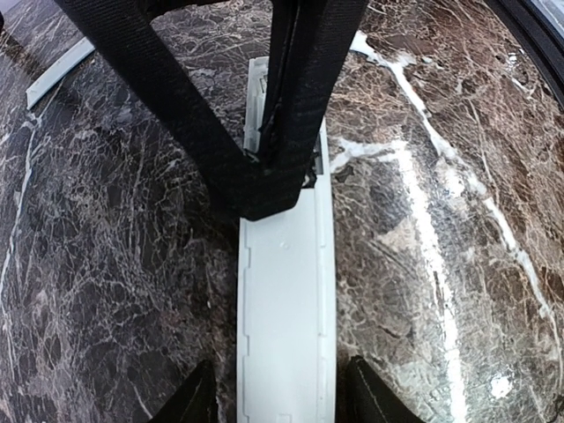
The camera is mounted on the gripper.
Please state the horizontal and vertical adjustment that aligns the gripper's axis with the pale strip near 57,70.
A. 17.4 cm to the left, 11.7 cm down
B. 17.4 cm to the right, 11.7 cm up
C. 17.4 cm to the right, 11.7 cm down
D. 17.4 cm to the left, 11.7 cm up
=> D.
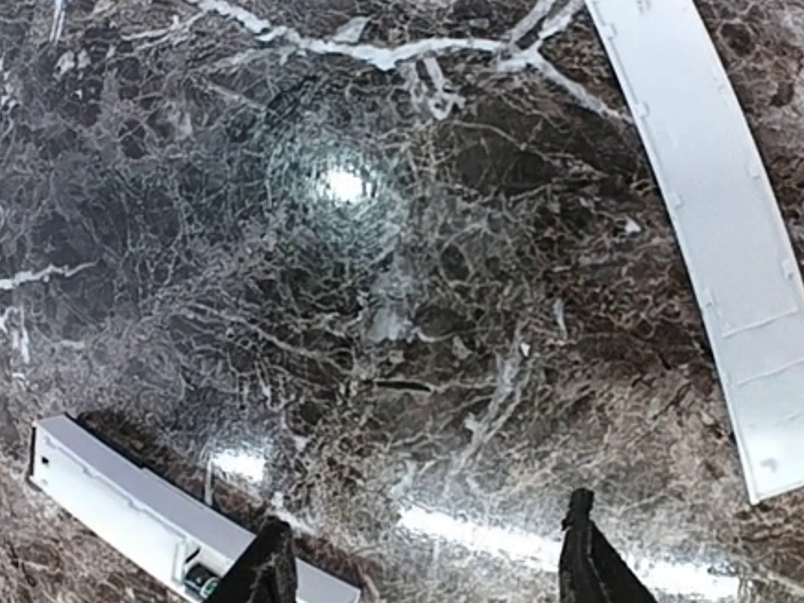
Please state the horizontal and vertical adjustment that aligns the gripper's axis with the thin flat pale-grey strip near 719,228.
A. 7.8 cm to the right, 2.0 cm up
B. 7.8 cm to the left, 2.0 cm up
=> A.
